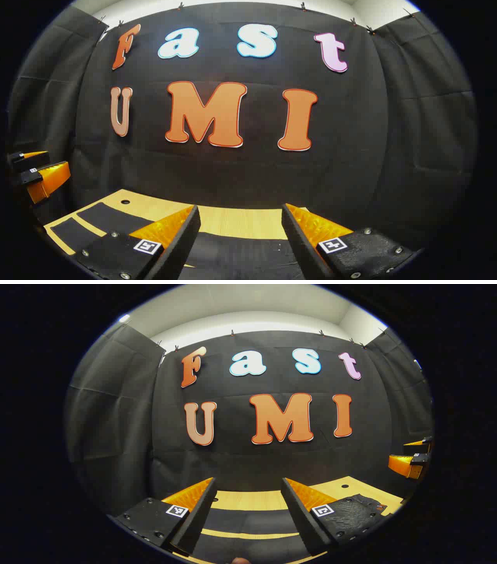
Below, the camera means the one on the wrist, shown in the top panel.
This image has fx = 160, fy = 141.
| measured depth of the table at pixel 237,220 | 66.1 cm |
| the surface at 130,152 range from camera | 71.0 cm |
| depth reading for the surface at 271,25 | 61.2 cm |
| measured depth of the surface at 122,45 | 56.4 cm |
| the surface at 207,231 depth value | 53.6 cm |
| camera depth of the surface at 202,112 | 66.0 cm |
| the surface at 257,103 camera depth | 67.2 cm |
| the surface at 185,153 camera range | 70.9 cm |
